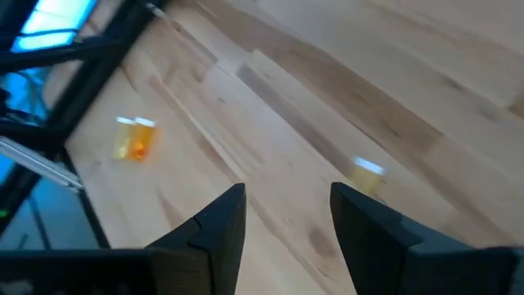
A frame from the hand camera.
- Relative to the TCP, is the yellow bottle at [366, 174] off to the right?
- yes
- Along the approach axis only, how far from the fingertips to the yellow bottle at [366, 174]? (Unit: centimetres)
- 13.2 cm
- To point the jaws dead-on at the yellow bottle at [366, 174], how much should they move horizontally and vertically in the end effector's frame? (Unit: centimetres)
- right by 8.4 cm / down by 5.7 cm
